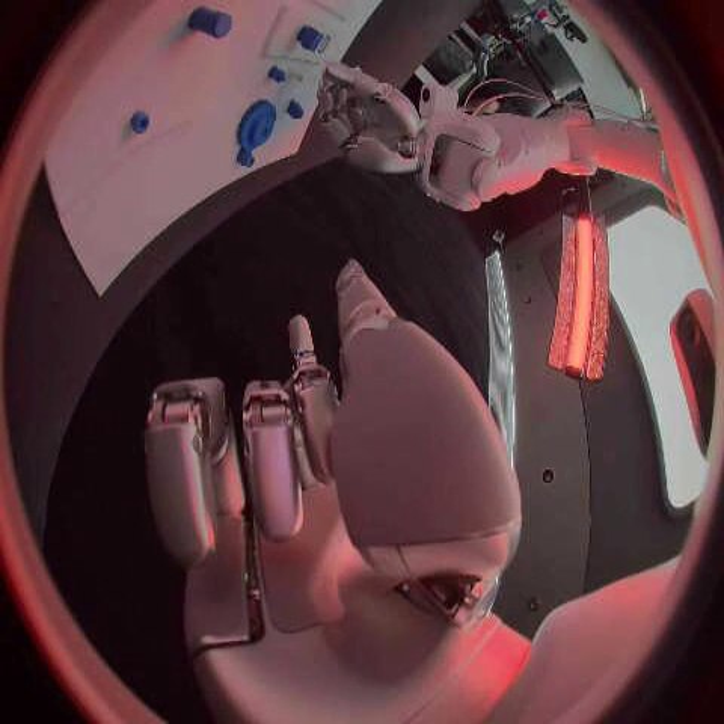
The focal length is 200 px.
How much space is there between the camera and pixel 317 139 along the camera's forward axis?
363 millimetres

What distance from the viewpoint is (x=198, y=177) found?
0.17 m

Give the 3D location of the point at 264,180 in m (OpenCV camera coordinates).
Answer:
(-0.189, -0.297, 0.327)

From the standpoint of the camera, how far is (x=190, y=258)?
0.856 feet

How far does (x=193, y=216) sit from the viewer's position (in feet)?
0.70

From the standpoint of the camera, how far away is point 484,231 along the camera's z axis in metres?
2.11

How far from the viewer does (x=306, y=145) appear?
35.1 cm

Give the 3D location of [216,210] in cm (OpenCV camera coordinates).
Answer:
(-23.6, -20.3, 25.6)

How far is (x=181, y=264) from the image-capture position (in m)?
0.25

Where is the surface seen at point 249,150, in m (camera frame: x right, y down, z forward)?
(-0.148, -0.235, 0.199)

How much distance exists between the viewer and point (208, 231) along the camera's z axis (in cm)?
27.5

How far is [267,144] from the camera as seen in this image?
235 mm
